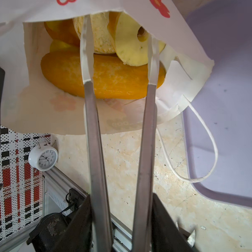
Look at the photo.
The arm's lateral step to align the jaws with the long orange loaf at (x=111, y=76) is 0.4 inches to the left.
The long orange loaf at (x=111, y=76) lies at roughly 8.6 inches from the camera.
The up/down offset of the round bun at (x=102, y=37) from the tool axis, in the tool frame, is 3.9 inches up.
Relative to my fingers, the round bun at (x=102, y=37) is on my left.
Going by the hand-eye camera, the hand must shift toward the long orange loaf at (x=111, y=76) up.
